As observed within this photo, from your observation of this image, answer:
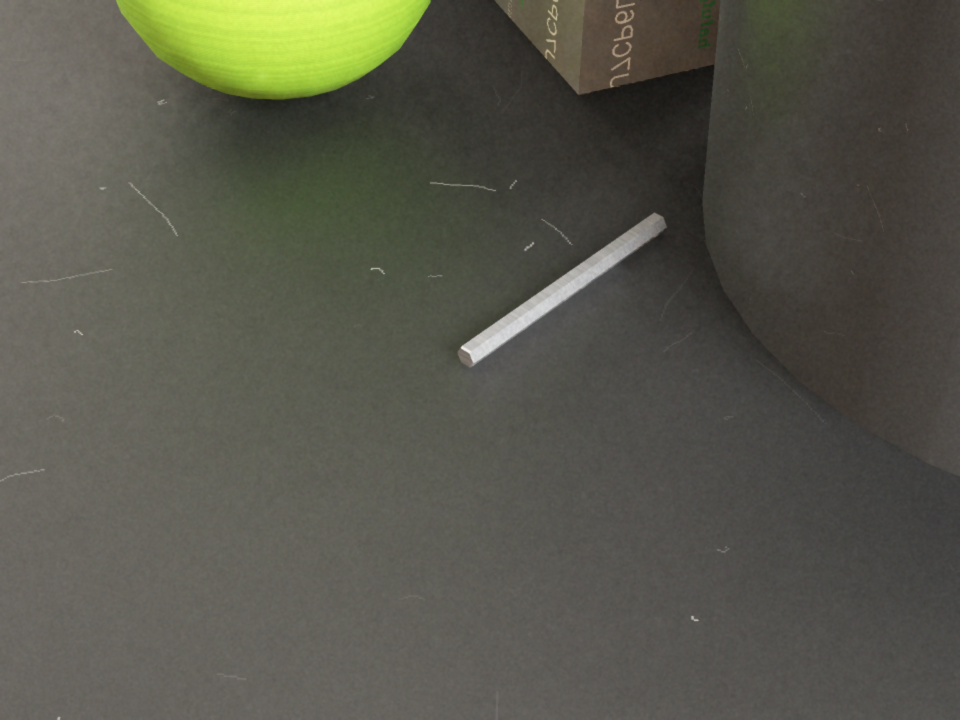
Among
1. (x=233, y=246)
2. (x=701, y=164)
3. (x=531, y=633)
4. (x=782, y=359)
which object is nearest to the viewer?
(x=531, y=633)

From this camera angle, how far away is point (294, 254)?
1.406 feet

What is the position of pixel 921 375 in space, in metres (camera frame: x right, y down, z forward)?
(0.086, 0.003, 0.370)

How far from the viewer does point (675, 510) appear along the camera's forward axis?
1.209 feet

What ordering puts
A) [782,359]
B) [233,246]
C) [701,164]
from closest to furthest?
[782,359]
[233,246]
[701,164]

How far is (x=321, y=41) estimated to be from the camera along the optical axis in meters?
0.44

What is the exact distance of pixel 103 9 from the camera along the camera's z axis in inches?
20.08

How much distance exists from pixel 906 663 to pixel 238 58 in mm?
209

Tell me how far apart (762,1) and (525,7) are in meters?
0.14

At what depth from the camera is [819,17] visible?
351mm

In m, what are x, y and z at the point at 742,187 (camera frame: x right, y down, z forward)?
(0.055, -0.036, 0.400)

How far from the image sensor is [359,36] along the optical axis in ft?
1.46

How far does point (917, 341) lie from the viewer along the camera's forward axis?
36.6cm

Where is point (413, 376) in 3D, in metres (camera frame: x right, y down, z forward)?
(-0.014, 0.003, 0.397)

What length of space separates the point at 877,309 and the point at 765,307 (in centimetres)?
3.7

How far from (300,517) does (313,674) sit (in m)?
0.04

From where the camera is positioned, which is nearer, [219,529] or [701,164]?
[219,529]

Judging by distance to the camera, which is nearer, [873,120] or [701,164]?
[873,120]

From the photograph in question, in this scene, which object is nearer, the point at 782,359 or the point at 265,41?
the point at 782,359

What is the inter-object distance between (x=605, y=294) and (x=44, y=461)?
128 mm

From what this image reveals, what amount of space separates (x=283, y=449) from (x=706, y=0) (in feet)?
0.58

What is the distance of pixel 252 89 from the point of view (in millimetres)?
454

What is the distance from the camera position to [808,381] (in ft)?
1.30
